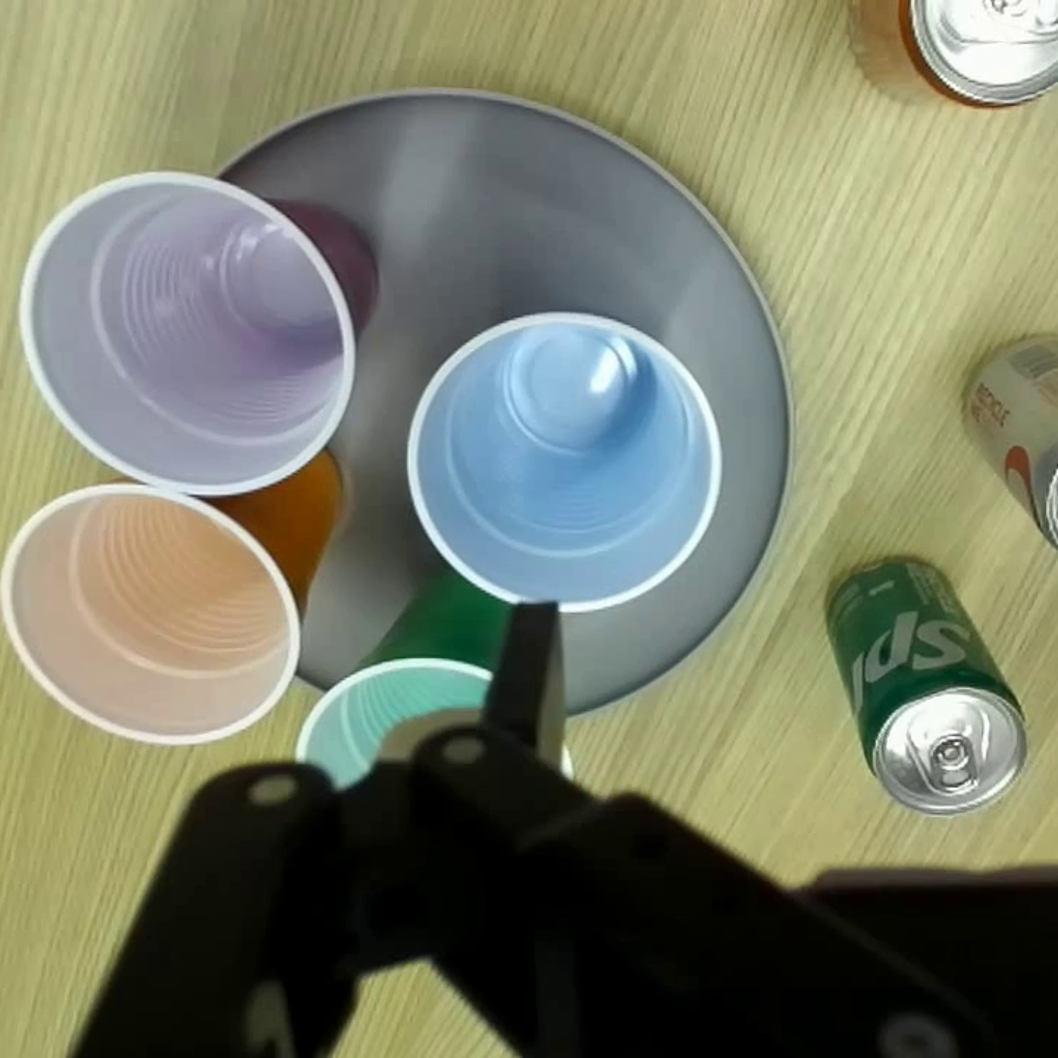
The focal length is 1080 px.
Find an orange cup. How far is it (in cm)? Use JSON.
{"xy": [153, 578], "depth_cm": 39.1}
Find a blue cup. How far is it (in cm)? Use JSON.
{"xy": [565, 431], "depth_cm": 43.7}
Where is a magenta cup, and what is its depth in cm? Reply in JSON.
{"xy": [200, 288], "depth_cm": 38.9}
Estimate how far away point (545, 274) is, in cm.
41.6
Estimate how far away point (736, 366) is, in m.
0.426
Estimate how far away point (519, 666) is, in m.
0.135
